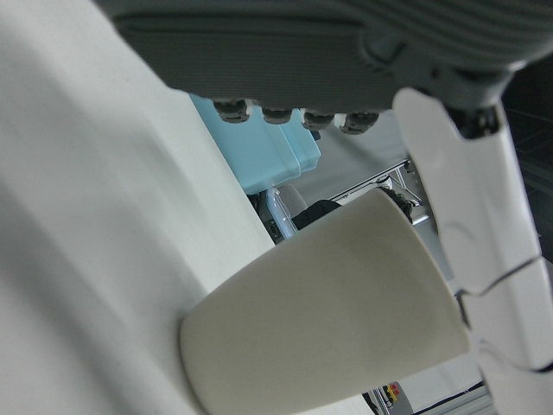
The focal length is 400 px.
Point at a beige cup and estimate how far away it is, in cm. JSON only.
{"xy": [328, 321], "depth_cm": 12.8}
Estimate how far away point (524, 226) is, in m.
0.08
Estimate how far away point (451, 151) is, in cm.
7.6
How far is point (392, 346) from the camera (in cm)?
12.5
